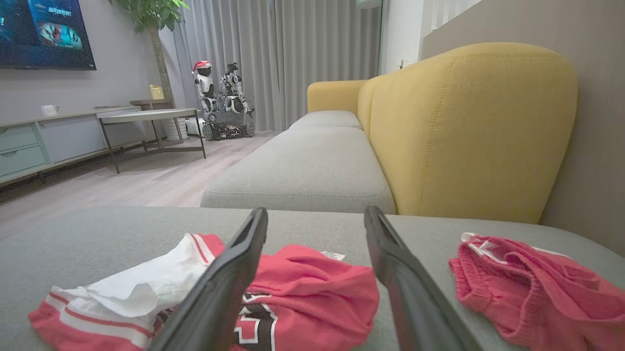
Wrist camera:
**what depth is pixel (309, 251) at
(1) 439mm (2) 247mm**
2

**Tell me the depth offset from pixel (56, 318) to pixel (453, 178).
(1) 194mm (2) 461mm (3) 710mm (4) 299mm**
4

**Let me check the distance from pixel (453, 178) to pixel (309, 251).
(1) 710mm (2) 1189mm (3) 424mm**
3

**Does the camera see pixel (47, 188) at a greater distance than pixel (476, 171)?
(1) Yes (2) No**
1

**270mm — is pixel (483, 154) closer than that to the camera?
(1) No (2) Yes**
1

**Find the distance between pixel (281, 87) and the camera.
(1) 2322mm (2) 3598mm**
2

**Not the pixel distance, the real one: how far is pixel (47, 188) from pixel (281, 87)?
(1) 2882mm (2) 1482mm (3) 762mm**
1

